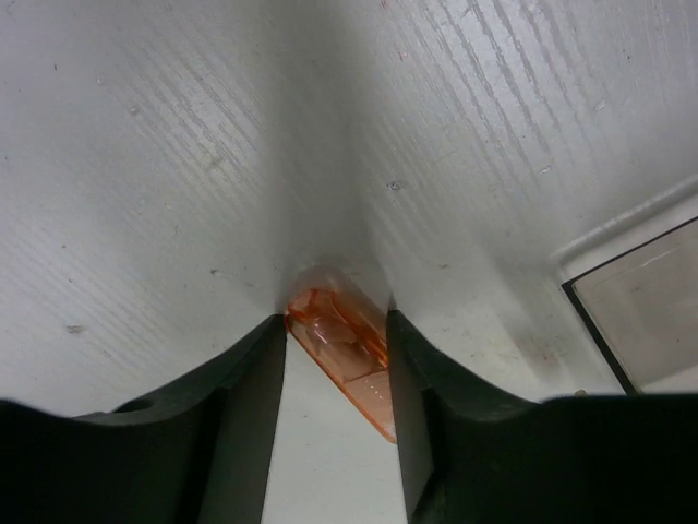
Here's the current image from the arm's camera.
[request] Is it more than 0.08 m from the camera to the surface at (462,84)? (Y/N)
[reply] Y
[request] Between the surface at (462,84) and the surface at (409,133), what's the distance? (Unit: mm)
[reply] That's roughly 17 mm.
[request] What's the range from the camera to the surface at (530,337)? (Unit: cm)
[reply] It's 15.7 cm away.
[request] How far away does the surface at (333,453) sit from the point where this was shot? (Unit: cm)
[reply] 19.8 cm or so.
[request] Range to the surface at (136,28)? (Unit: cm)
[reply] It's about 9.7 cm away.
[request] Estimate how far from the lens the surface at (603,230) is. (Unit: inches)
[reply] About 5.2 in.
